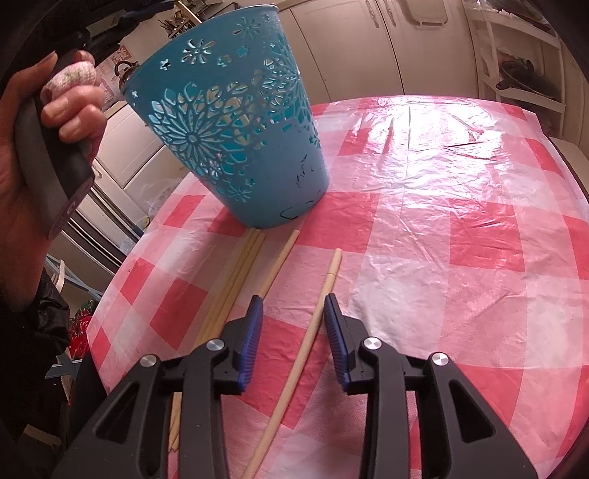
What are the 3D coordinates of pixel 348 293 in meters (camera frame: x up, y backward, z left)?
(-0.028, -0.129, -0.032)

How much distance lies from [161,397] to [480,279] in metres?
0.160

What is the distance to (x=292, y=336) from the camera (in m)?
0.125

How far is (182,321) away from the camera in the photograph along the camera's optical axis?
164mm

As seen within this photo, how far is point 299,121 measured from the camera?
0.137 m

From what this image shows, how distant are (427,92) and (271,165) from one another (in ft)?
3.393

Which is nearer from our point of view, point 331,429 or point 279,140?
point 331,429

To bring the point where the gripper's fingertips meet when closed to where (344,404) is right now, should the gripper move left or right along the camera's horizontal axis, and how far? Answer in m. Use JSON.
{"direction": "right", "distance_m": 0.024}

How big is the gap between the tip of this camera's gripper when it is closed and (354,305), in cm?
3.4

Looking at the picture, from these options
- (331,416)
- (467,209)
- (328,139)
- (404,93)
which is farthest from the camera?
(404,93)

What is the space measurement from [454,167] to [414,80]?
0.930 metres

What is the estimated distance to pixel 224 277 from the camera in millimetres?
176

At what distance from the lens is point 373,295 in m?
0.121

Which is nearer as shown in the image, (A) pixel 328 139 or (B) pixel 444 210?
(B) pixel 444 210

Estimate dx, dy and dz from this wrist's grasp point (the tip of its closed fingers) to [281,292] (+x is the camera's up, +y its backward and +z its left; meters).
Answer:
(0.007, -0.019, 0.009)

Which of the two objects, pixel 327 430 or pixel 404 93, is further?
pixel 404 93

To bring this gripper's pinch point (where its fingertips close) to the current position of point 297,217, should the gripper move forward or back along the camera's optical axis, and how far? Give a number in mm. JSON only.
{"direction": "forward", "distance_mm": 56}

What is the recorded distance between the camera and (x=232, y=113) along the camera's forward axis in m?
0.108

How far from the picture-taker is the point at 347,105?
0.956 feet

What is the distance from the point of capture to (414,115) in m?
0.214

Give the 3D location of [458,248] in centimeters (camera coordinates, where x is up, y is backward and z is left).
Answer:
(-0.1, -11.2, -10.1)

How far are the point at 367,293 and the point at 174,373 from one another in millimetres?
106

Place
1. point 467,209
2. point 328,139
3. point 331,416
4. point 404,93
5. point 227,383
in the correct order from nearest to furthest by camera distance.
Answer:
point 227,383
point 331,416
point 467,209
point 328,139
point 404,93

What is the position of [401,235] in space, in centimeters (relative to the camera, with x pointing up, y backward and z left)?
(0.7, -13.6, -7.0)

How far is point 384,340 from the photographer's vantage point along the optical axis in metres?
0.103

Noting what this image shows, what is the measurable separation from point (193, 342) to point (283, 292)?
8.0 cm

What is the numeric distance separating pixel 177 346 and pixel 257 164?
15.0 cm
